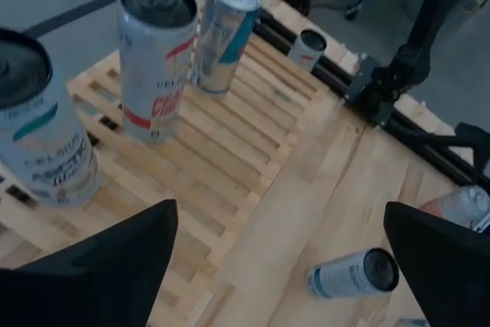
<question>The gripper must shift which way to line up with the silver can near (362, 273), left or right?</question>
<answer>Right, judging by the image.</answer>
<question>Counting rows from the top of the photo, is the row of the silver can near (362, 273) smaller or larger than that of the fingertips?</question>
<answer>The row number is larger for the silver can near (362, 273).</answer>
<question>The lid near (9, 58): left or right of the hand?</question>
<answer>It's left for the lid near (9, 58).</answer>
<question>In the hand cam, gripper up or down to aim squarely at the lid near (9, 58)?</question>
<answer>That's a move up.</answer>
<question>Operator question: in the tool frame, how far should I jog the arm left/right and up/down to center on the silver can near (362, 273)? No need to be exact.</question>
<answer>The gripper should go 11 cm to the right and 19 cm down.</answer>
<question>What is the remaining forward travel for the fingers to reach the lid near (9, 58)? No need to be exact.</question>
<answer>The lid near (9, 58) is 7 cm ahead.</answer>
